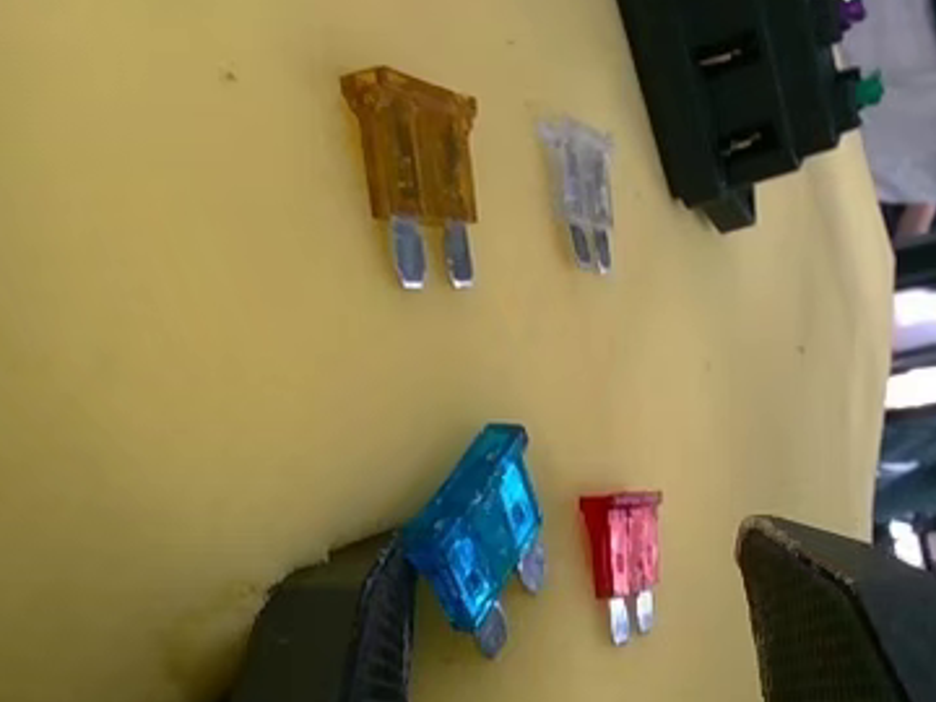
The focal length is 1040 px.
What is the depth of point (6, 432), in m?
0.066
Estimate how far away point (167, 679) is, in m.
0.073
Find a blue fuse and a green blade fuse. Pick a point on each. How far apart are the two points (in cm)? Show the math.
Blue fuse: pixel (477, 526), depth ~ 10.2 cm
Green blade fuse: pixel (414, 123), depth ~ 10.8 cm
Offset across the image ~ 4.2 cm
Depth offset = 10.8 - 10.2 = 0.6 cm
Distance = sqrt(offset across the image**2 + depth offset**2) = sqrt(4.2**2 + 0.6**2) = 4.2 cm
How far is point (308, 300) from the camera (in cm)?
9.5
